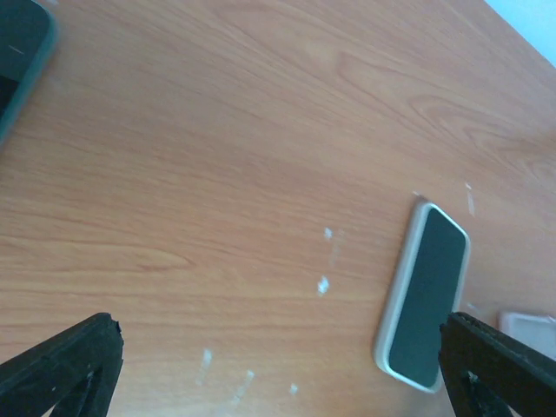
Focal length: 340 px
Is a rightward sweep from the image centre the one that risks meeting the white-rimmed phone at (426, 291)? yes
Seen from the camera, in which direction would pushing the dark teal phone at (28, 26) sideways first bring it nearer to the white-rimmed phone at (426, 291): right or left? right
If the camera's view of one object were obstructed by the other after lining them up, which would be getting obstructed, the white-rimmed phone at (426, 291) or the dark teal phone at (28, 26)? the white-rimmed phone
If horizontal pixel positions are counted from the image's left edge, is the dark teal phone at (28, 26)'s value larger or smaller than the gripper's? smaller
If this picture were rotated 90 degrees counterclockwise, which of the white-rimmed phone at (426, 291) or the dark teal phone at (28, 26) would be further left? the dark teal phone
